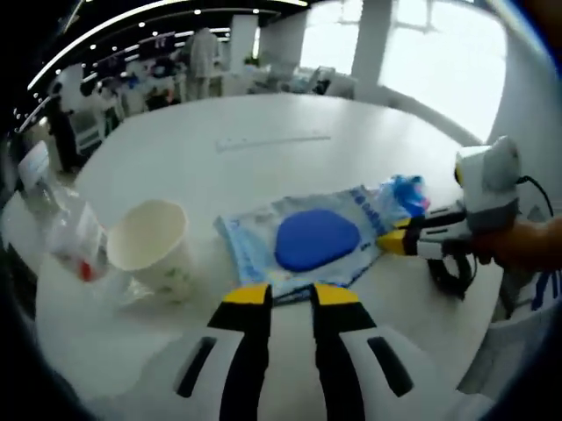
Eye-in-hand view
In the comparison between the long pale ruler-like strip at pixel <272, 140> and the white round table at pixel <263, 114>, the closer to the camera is the long pale ruler-like strip.
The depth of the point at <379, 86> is 80.8 inches.
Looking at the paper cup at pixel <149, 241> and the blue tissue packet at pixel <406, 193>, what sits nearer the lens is the paper cup.
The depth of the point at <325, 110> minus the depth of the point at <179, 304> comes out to 21.8 inches.
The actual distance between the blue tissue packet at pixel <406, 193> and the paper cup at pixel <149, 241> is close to 14.0 inches.
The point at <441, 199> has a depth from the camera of 13.0 inches.
